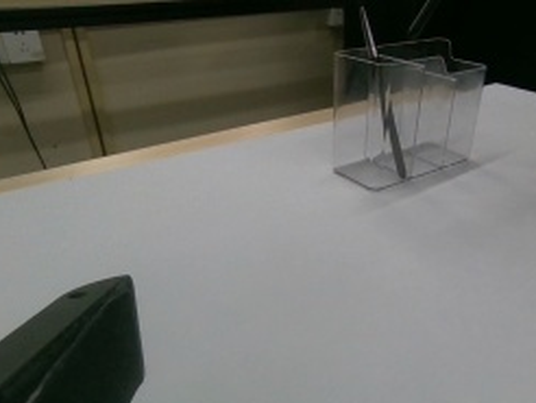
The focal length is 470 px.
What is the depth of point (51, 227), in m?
0.339
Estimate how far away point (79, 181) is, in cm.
40.4
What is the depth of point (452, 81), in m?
0.384
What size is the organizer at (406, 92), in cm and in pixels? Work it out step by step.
Physical size ≈ 12.3 cm
Opposite edges: (409, 42), (409, 179)
Size in the image = 179 − 42 = 137 px
